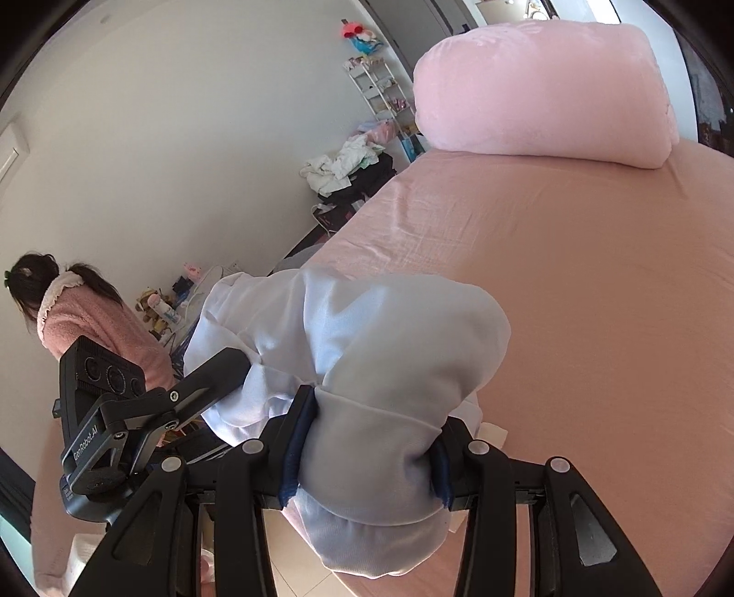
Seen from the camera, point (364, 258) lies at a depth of 0.612 m.
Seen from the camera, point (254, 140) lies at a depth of 1.422 m.
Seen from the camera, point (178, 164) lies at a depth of 1.181 m.
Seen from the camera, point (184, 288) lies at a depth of 1.322 m.
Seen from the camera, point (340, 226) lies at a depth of 1.757 m.
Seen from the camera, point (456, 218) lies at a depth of 0.556 m.
